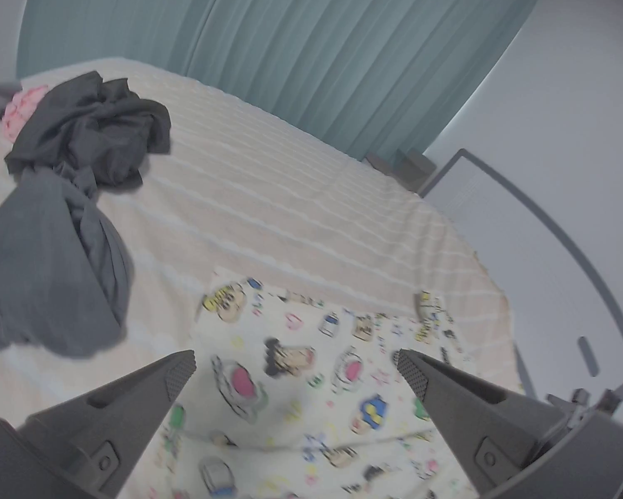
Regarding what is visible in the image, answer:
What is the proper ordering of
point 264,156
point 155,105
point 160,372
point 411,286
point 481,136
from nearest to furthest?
1. point 160,372
2. point 155,105
3. point 411,286
4. point 264,156
5. point 481,136

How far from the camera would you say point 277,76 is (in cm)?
104.9

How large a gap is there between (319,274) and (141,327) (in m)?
0.252

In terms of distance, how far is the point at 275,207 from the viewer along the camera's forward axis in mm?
407

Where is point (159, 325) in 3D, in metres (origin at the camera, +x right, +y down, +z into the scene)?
(-0.140, 0.072, 0.167)

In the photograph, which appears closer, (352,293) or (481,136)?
(352,293)

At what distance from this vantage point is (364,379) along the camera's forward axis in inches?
9.69

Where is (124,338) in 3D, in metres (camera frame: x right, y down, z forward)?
(-0.163, 0.080, 0.141)

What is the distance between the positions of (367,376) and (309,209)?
34.3 centimetres

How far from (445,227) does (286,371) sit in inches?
31.81

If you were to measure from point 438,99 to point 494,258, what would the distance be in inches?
45.92

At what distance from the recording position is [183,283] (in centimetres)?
20.9

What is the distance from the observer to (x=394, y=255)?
1.782ft

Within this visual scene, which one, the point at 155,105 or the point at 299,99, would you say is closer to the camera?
the point at 155,105

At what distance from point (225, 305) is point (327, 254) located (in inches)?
8.61

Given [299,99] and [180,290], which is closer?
[180,290]

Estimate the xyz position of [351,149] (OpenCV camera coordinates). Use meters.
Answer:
(0.295, -0.711, 1.456)

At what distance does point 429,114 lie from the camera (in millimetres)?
1311

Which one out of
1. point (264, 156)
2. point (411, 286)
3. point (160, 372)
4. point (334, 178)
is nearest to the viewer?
point (160, 372)

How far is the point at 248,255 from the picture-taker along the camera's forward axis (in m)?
0.288

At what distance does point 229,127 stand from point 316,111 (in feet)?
2.917

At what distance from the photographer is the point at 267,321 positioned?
0.768 feet

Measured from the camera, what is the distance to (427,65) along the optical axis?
3.455 feet
